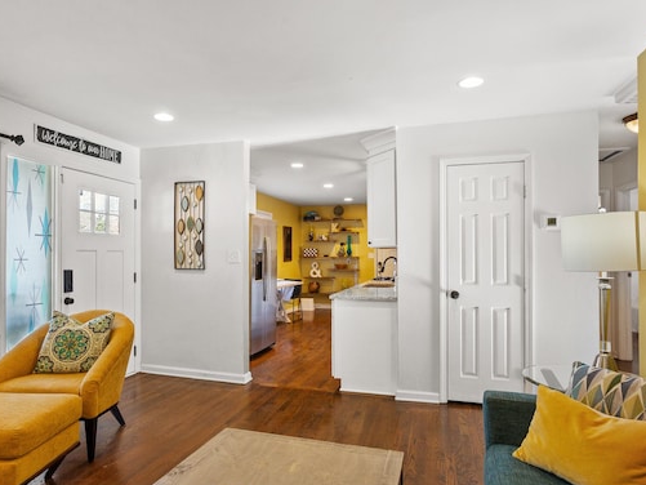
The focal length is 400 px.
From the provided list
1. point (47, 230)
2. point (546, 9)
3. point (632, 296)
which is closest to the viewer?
point (546, 9)

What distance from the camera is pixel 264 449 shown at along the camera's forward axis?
1.65 m

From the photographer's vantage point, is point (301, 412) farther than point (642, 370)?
Yes

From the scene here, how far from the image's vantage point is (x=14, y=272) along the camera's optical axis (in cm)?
306

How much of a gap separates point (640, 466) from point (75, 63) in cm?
328

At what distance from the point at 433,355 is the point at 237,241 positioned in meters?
2.15

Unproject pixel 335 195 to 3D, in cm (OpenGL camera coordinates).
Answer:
(24, 90, -779)

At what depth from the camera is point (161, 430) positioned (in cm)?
284

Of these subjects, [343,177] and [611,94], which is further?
[343,177]

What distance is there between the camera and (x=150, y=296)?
427 centimetres

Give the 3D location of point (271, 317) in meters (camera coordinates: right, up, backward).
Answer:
(-0.71, -1.04, -5.45)

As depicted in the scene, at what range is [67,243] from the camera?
137 inches

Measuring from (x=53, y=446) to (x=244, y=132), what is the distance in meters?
2.83

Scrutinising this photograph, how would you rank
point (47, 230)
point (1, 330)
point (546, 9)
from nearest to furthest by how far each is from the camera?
point (546, 9) → point (1, 330) → point (47, 230)

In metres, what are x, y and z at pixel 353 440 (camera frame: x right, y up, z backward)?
(0.21, -1.35, -2.69)

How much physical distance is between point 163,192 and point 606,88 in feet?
13.1

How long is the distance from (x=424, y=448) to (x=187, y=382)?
8.03ft

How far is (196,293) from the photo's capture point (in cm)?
414

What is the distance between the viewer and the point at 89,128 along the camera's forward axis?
3671mm

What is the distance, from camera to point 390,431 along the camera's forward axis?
2857mm

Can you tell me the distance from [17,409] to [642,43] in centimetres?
380

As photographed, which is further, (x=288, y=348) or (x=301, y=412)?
(x=288, y=348)

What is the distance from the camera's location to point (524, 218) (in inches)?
131
